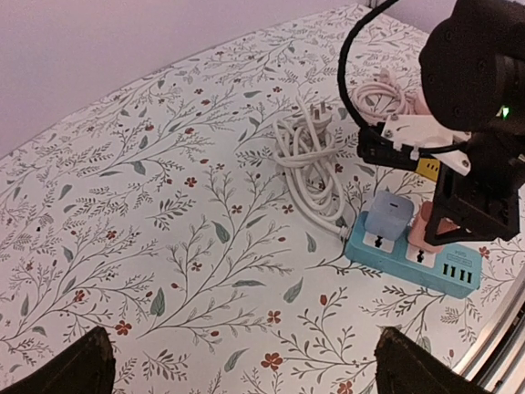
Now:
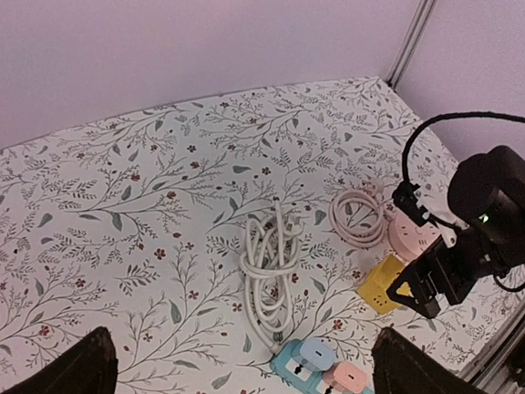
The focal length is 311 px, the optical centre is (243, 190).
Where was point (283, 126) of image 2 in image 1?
[281, 54]
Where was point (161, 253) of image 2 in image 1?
[192, 180]
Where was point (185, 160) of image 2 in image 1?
[195, 101]
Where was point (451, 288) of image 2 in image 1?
moved
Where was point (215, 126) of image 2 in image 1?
[216, 70]
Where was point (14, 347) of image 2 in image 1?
[48, 326]
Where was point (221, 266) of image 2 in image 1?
[258, 175]
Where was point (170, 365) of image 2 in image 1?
[230, 289]
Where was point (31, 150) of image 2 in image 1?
[40, 141]
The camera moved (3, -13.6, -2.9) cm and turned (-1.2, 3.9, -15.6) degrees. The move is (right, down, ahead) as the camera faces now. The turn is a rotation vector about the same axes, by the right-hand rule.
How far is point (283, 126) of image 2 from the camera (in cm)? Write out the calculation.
Match in image 1: (281, 54)
Lens distortion: too large to triangulate
Depth by eye ~ 63.0 cm
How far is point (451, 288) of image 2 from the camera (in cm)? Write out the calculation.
Match in image 1: it moved, so can't triangulate
Depth by eye ~ 25.7 cm
